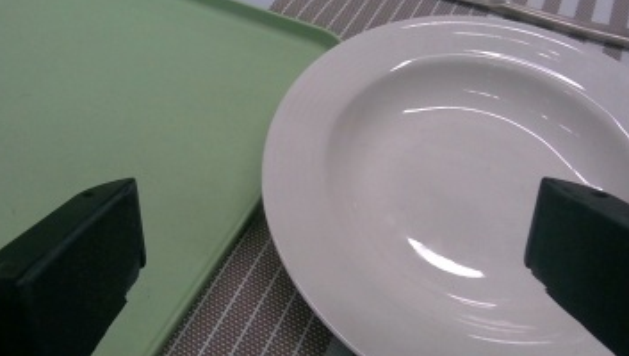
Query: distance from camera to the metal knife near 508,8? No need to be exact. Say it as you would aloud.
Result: Twenty-nine centimetres
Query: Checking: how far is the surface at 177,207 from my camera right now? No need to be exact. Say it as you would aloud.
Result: Twenty-two centimetres
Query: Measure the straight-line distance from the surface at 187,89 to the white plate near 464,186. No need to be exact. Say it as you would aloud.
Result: Nineteen centimetres
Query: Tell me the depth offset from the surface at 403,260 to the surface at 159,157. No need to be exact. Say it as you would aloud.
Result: Four centimetres
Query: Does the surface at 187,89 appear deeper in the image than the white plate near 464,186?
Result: Yes
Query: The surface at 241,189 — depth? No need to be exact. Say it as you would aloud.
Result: Twenty-two centimetres
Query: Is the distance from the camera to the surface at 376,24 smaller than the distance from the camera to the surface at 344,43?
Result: No
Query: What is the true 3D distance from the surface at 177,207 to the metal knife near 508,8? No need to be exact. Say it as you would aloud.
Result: Twenty-eight centimetres
